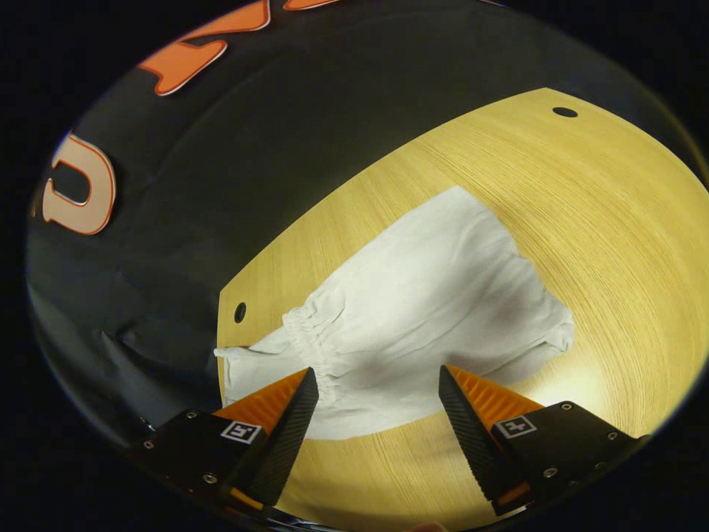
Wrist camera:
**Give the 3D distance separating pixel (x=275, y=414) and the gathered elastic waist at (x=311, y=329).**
~7.1 inches.

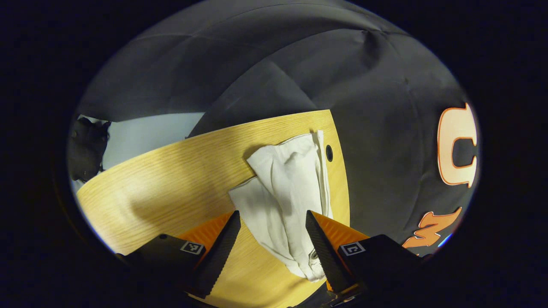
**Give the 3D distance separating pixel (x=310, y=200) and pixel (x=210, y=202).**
~7.9 inches.

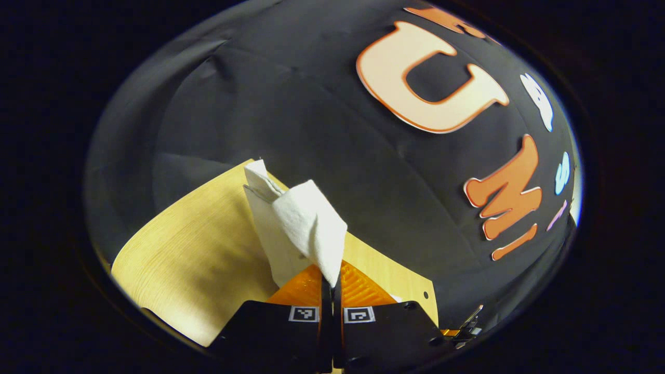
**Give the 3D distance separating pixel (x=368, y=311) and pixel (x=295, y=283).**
~2.4 inches.

